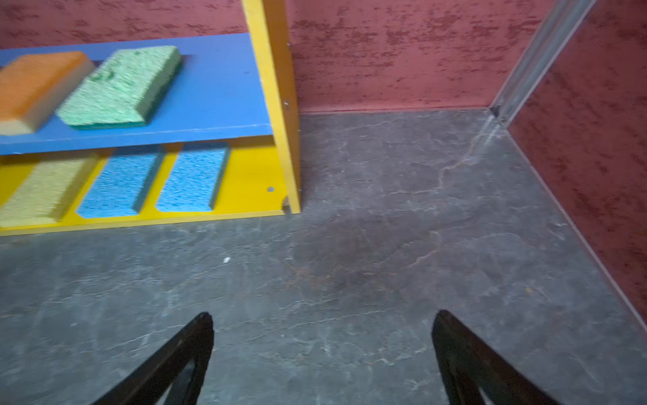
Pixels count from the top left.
<question>Q: distance between the spot at x=379, y=316 and the spot at x=461, y=325? Measure in inches.</question>
<answer>approx. 7.3 in</answer>
<question>I need to know: is the spot at x=272, y=314 nearer the camera than the spot at x=461, y=325 is? (Y/N)</question>
<answer>N</answer>
<question>As seen in the photo, which lies farther from the camera: the spot at x=332, y=291 or the spot at x=402, y=177?</question>
<answer>the spot at x=402, y=177</answer>
<question>What's the depth of the spot at x=108, y=92 in this frame? Measure in inches.</question>
<answer>approx. 8.3 in</answer>
<question>What's the distance to the spot at x=537, y=359 from the camera position? Measure in inches.</question>
<answer>approx. 8.8 in</answer>
<question>Distance between the spot at x=108, y=92 and the spot at x=272, y=314 please
Measure in inches.</question>
<answer>approx. 10.3 in</answer>
<question>Could you tell me how far apart the spot at x=537, y=359 and the spot at x=402, y=177 really are? Measure in inches.</question>
<answer>approx. 9.5 in</answer>
<question>Work out how far the spot at x=379, y=316 is from the camera's viewpoint. Measure in inches.</question>
<answer>approx. 9.8 in</answer>
